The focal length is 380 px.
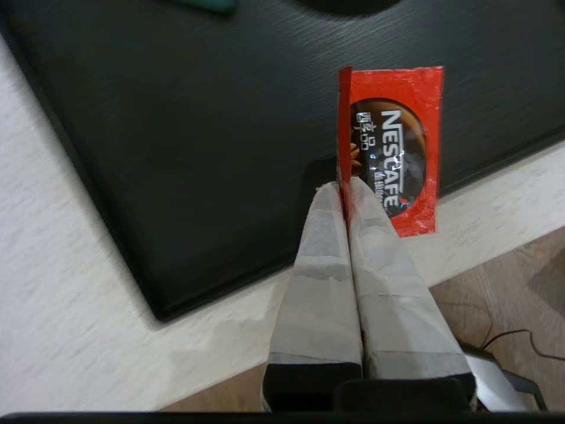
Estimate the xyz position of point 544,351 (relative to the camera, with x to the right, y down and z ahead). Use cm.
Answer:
(76.6, 40.7, 105.6)

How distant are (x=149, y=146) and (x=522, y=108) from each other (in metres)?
0.201

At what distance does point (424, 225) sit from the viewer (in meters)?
0.149

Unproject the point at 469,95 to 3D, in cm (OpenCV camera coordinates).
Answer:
(10.0, -6.2, 19.8)

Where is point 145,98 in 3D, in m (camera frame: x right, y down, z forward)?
(-0.072, -0.059, 0.206)

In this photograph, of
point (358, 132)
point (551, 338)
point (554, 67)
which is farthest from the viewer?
point (551, 338)

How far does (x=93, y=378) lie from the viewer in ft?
0.733

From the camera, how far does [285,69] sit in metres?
0.202

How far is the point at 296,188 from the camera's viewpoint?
20.7 cm

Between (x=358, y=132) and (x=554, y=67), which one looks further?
(x=554, y=67)

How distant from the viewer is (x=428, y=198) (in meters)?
0.147

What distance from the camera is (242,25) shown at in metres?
0.200

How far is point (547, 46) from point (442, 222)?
4.23 inches

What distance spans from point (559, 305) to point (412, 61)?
115.6 cm

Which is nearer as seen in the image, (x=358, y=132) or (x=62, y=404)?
(x=358, y=132)

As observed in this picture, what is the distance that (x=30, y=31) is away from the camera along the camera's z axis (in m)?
0.204

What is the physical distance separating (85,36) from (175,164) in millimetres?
78

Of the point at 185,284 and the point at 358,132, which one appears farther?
the point at 185,284

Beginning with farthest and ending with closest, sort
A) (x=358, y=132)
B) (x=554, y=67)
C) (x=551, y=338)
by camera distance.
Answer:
(x=551, y=338) > (x=554, y=67) > (x=358, y=132)

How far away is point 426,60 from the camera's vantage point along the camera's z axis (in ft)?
0.650

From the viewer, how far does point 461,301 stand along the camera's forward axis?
40.75 inches

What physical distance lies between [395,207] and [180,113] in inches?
4.92
